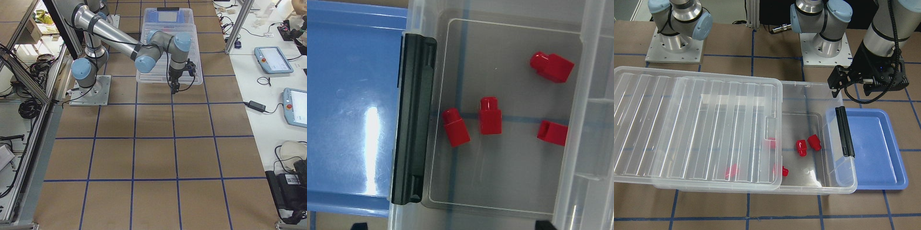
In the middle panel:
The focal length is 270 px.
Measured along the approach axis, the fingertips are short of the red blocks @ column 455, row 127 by 0.26 meters.
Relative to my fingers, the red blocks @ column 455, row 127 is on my right.
